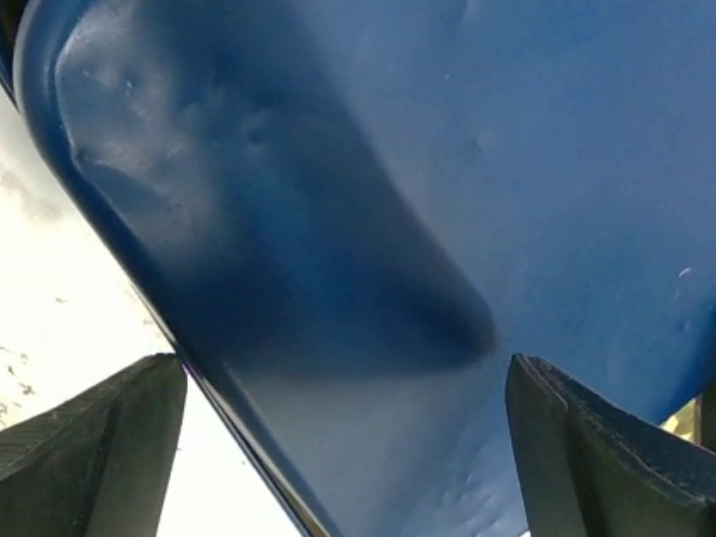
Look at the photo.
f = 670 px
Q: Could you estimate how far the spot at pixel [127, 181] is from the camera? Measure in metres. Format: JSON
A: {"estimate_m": 0.104}
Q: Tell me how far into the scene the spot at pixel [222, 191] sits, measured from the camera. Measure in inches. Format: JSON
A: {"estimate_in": 4.4}
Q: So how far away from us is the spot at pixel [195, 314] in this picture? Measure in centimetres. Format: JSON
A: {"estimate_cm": 11.8}
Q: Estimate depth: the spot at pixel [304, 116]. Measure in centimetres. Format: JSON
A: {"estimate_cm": 11.2}
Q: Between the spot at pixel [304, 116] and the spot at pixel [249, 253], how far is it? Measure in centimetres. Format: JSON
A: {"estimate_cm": 2.5}
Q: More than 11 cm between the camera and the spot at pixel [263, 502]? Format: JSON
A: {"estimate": true}
